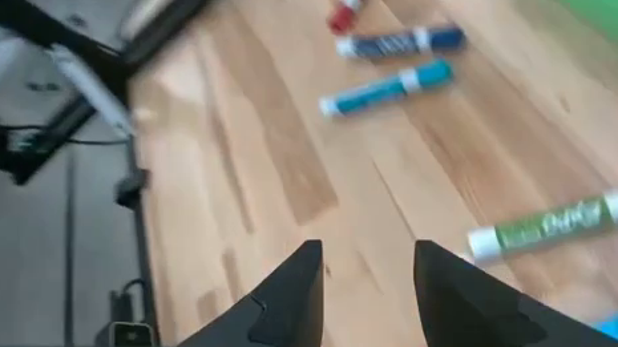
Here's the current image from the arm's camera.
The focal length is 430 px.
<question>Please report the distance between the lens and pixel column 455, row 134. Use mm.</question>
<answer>321 mm</answer>
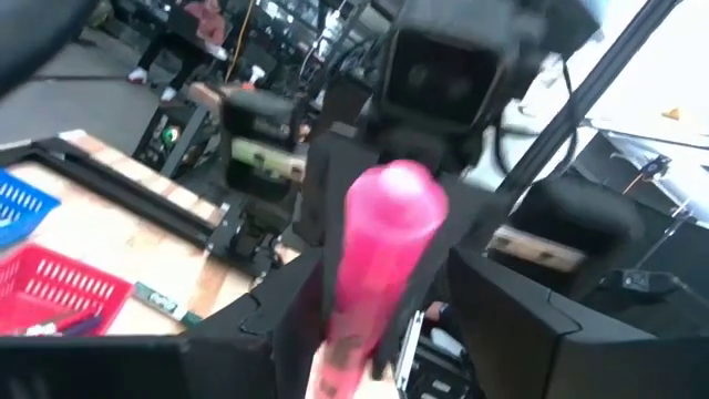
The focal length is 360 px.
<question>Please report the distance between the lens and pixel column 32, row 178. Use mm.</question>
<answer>542 mm</answer>
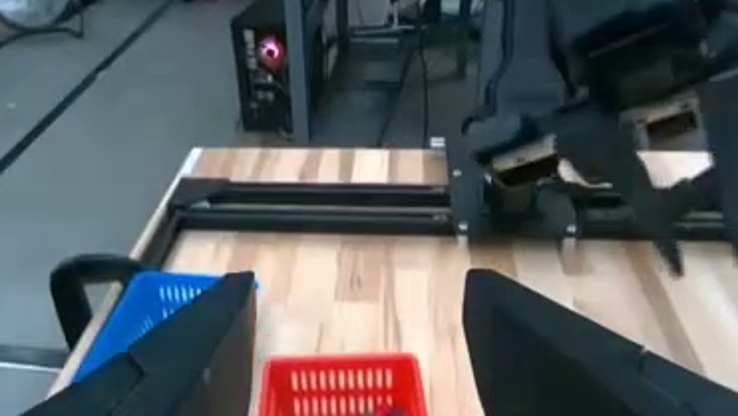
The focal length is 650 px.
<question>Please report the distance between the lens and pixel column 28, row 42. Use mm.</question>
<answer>3935 mm</answer>
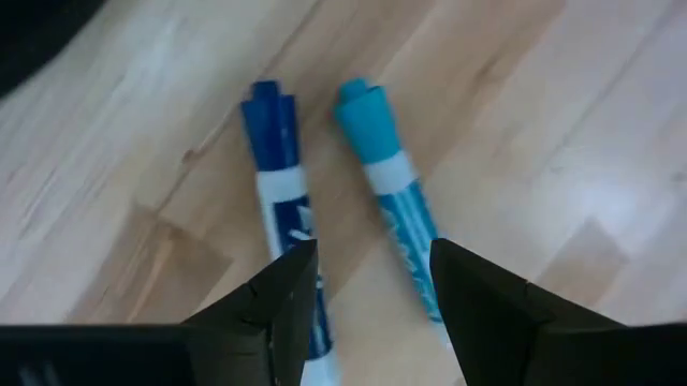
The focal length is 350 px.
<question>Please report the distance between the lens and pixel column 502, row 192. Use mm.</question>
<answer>161 mm</answer>
